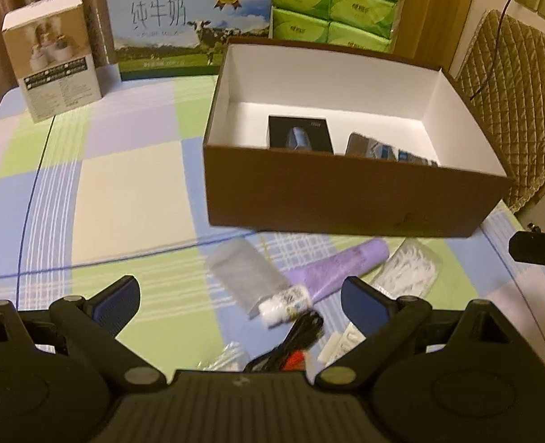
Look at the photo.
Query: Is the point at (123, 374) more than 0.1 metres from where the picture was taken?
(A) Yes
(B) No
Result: B
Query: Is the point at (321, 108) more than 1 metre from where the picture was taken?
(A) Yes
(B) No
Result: B
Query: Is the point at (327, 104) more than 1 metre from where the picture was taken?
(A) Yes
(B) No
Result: B
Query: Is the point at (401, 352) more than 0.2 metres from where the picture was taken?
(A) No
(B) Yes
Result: A
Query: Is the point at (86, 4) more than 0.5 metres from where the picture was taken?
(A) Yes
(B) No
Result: A
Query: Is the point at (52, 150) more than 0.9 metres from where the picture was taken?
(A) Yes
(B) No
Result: B
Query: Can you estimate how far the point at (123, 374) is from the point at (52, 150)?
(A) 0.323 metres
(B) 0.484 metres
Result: B
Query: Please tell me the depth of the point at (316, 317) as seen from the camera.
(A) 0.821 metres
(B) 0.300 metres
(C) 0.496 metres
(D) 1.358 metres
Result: B
